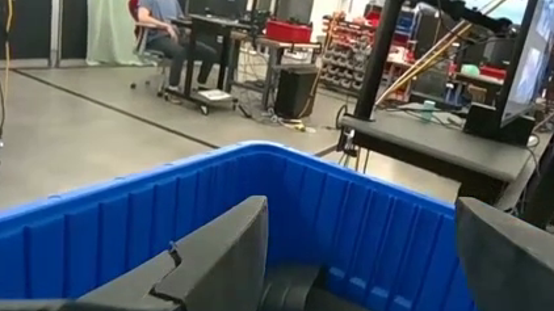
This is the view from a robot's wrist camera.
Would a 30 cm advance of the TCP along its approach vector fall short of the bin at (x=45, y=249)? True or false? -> false
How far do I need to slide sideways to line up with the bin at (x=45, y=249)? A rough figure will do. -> left: 23 cm
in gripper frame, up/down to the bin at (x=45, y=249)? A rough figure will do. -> down: 14 cm
